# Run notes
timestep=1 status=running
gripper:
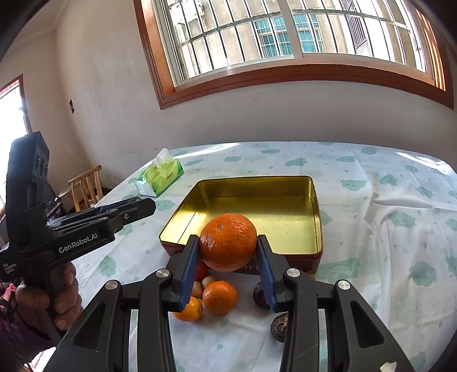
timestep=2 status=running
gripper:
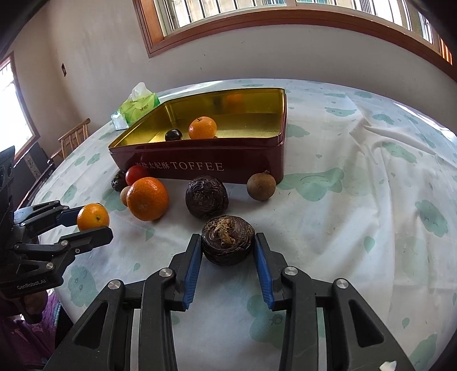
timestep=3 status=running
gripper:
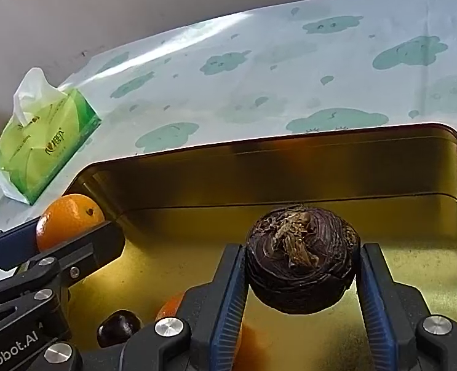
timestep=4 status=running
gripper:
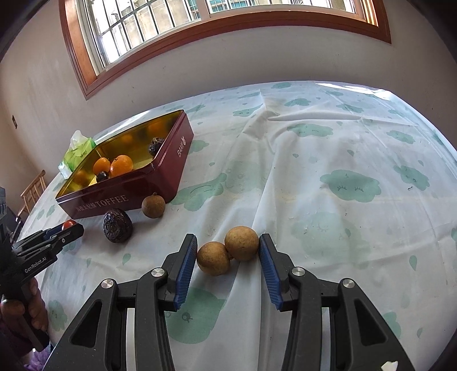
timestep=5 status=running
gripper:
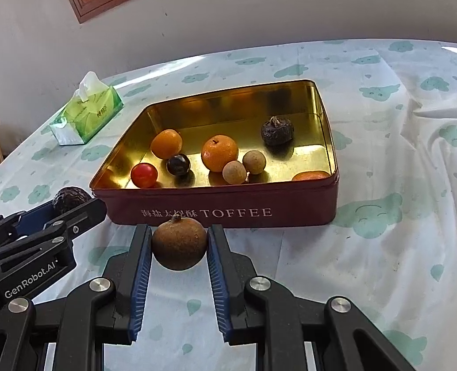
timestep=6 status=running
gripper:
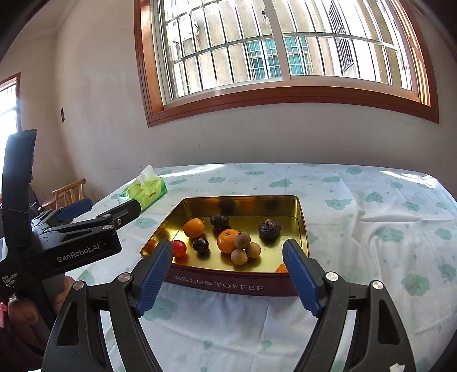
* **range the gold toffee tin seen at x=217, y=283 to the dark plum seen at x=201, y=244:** 8.7 cm
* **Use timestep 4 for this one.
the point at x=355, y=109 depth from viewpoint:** 26.4 cm
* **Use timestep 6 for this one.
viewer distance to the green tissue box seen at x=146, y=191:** 45.5 cm
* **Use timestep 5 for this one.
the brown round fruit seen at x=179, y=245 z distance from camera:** 10.9 cm
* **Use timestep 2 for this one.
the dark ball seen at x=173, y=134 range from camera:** 24.6 cm
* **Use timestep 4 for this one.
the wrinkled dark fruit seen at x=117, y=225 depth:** 15.2 cm
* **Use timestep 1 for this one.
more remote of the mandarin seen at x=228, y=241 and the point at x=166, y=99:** The point at x=166, y=99
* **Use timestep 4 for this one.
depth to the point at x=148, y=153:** 29.6 cm
